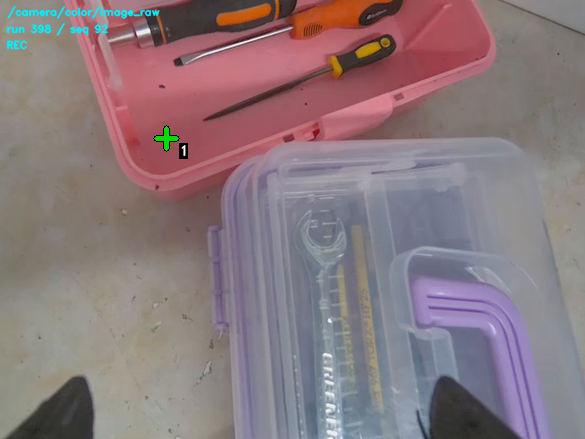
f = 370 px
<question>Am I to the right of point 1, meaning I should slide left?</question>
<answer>Yes</answer>
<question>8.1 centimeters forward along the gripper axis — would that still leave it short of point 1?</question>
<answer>Yes</answer>
